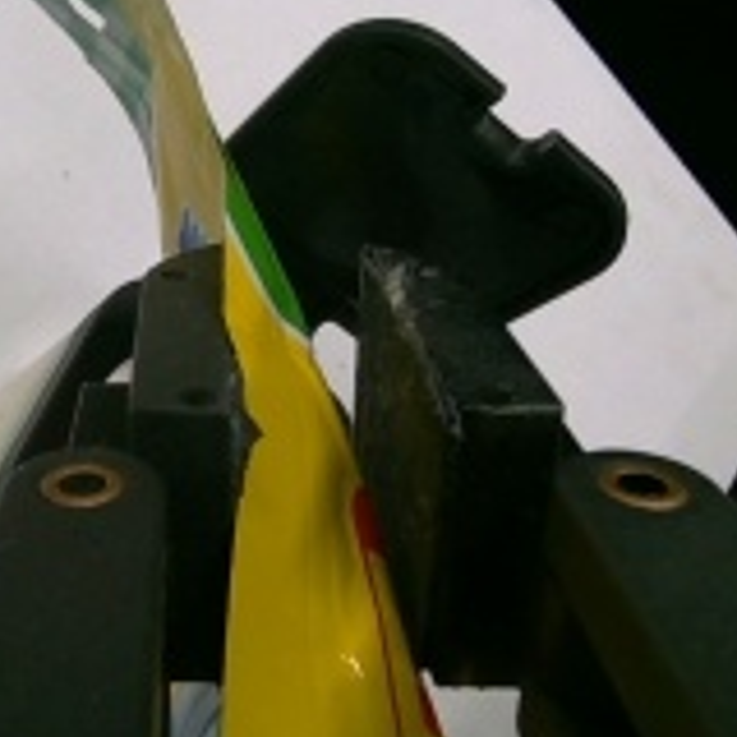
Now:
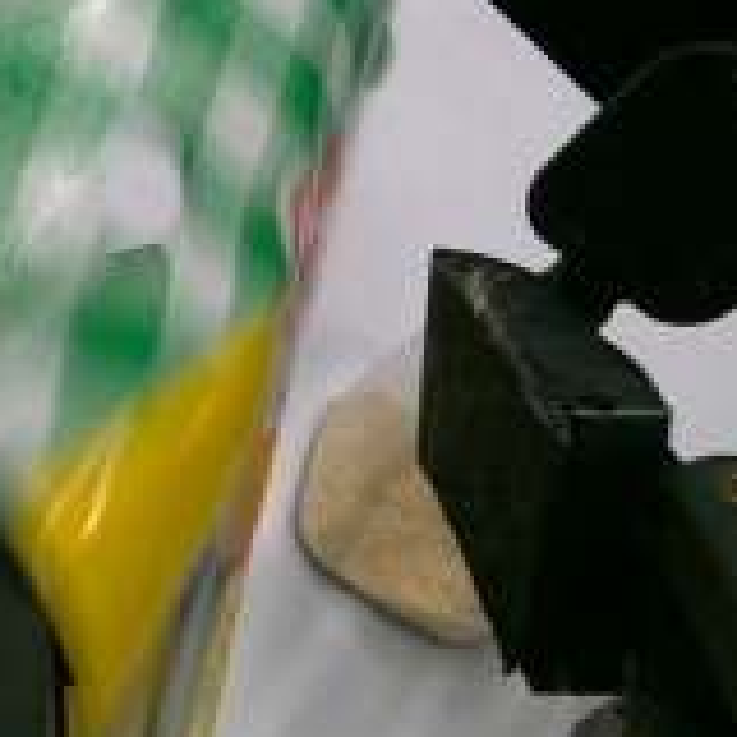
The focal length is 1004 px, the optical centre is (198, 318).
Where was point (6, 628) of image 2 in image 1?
on the gripper
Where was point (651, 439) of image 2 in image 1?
on the gripper
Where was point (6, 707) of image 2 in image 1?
on the gripper
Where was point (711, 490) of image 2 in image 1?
on the gripper
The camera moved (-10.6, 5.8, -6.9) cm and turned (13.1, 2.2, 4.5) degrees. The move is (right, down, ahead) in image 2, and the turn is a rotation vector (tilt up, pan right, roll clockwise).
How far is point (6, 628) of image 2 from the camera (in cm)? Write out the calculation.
Same point in image 1: it moves with the camera, so can't triangulate
Estimated depth: about 6.6 cm
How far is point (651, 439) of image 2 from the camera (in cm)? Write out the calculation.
Same point in image 1: it moves with the camera, so can't triangulate
Estimated depth: about 7.5 cm
